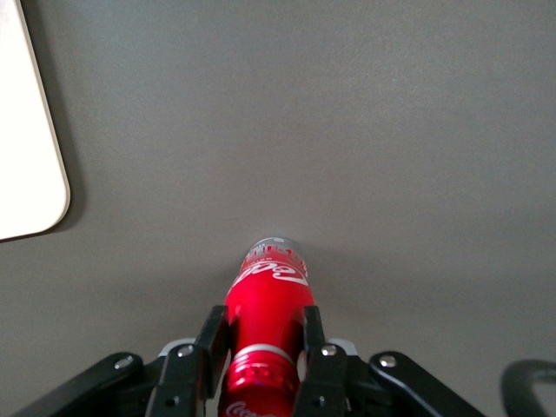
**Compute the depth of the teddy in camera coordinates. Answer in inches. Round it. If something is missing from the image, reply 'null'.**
null

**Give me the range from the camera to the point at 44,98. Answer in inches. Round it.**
Measured from the camera, the point at 44,98 is 11 inches away.

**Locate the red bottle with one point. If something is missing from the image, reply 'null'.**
270,285

